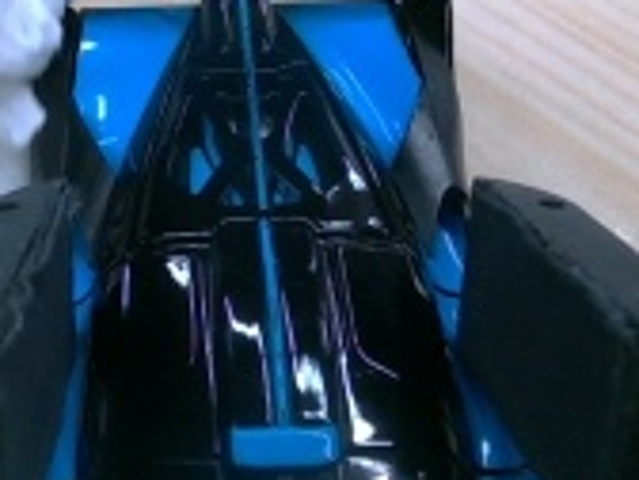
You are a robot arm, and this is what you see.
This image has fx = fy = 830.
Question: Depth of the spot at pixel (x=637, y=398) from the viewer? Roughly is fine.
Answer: About 7 centimeters from the camera.

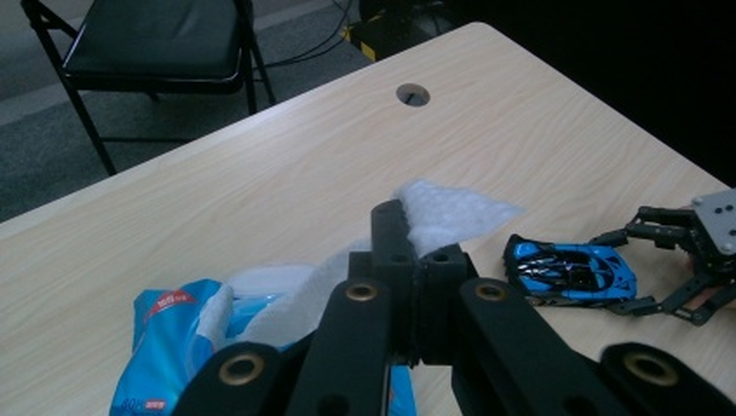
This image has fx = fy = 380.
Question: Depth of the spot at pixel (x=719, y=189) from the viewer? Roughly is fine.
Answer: About 51 centimeters from the camera.

